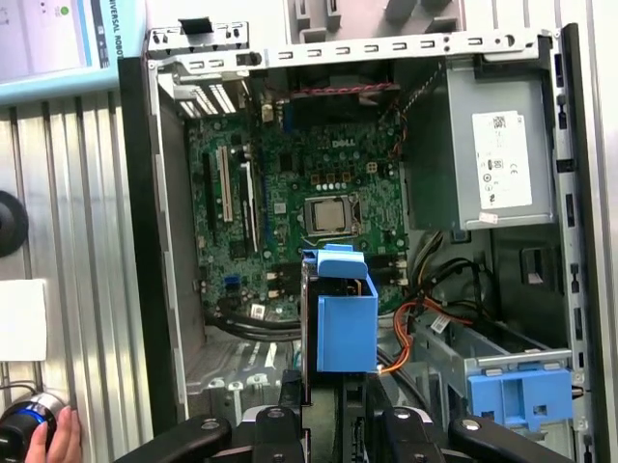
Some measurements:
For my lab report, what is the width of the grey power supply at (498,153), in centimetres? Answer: about 12.8 centimetres
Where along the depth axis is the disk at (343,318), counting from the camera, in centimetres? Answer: about 12.3 centimetres
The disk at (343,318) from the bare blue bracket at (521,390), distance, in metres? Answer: about 0.257 metres
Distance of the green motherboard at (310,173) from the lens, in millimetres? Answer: about 447 millimetres
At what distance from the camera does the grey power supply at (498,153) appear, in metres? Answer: about 0.310 metres
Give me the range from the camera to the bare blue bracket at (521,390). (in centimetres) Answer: about 30.1 centimetres
